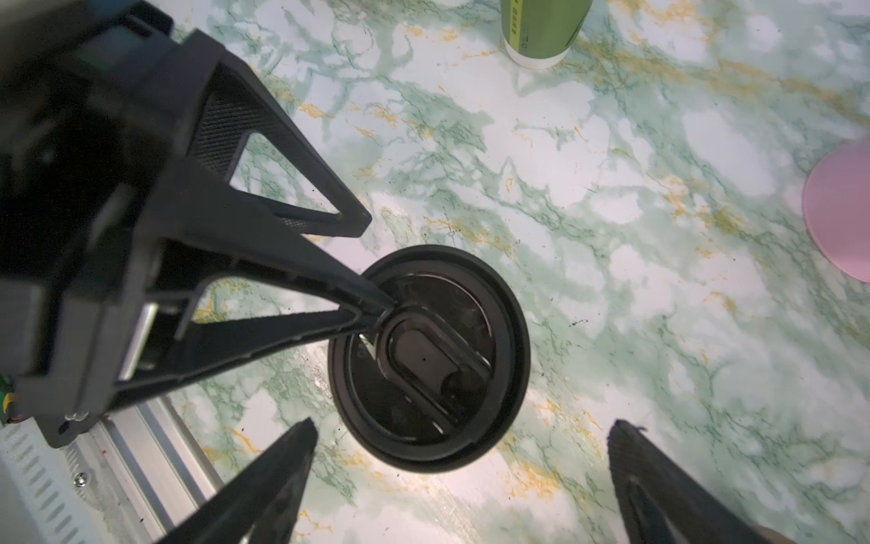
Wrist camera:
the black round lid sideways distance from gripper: 1.0 cm to the left.
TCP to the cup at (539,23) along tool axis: 21.1 cm.
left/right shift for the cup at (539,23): 6.1 cm to the right.
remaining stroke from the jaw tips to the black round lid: 2.6 cm.
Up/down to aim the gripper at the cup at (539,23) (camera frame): Up.
